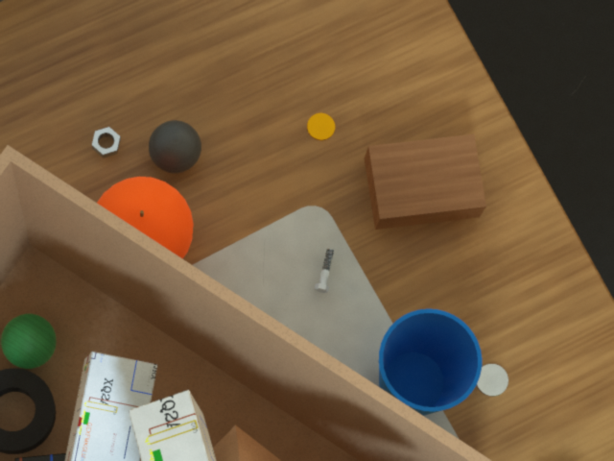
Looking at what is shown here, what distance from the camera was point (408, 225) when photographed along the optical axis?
1486 mm

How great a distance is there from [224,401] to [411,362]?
5.60 inches

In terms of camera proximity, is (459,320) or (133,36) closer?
(459,320)

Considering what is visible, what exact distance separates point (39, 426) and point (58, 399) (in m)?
0.03

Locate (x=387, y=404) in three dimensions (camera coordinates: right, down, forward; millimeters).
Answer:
(50, 109, 1227)

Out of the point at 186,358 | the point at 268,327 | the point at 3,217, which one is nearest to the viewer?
the point at 268,327

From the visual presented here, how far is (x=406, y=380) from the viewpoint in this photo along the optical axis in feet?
4.76

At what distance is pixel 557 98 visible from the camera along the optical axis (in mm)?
2252

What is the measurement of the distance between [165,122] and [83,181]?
0.253 ft

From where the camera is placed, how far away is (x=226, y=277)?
4.808 ft

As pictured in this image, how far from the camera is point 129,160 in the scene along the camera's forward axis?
1.48 m

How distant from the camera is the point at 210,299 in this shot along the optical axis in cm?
125.5

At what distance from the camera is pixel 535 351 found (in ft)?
4.83

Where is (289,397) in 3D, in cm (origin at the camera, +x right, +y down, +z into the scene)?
(-1.3, 11.8, 138.2)

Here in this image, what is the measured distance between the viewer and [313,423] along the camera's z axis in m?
1.41

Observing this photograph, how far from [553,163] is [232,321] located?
3.353ft

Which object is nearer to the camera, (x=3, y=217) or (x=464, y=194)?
(x=3, y=217)

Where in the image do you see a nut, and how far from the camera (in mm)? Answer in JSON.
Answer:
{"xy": [104, 133], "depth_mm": 1479}
